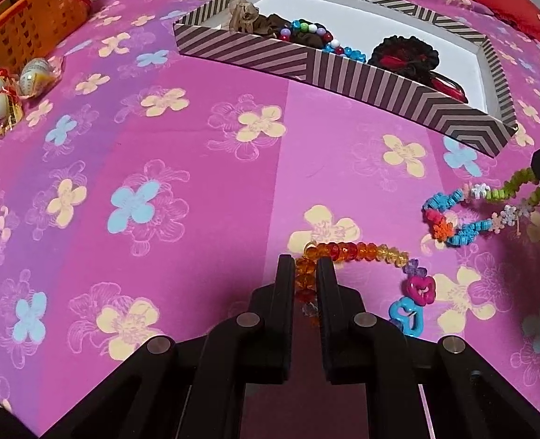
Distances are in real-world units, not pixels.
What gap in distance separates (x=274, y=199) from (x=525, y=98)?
0.366 m

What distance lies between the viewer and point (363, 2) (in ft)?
0.999

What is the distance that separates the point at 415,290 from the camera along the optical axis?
138 mm

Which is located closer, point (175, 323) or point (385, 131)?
point (175, 323)

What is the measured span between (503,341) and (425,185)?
120 millimetres

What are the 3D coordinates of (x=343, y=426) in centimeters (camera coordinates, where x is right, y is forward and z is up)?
(3.2, 11.1, -10.2)

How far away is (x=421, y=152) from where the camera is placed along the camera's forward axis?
0.190 meters

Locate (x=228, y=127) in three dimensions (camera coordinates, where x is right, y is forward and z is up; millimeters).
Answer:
(-32, 203, 67)

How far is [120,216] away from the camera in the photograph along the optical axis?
0.553ft

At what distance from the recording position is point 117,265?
0.501ft

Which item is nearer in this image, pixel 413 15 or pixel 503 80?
pixel 503 80

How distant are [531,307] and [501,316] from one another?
0.032 metres

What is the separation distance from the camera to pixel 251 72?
0.779ft

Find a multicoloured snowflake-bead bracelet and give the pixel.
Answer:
[462,214]

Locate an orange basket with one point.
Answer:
(26, 26)

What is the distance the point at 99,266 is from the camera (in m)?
0.152

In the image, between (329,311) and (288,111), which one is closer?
(329,311)

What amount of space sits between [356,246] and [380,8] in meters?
0.355

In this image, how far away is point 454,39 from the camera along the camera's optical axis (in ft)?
0.917

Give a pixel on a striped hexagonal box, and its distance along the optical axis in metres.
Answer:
[354,78], 0.199 metres
